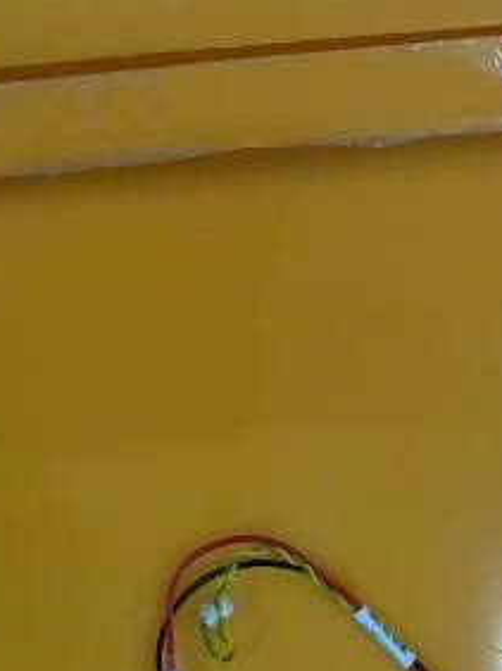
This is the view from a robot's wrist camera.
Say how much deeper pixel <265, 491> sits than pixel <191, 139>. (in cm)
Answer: 9.4 cm
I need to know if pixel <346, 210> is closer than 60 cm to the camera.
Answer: yes
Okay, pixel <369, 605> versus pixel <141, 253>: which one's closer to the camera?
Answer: pixel <141, 253>
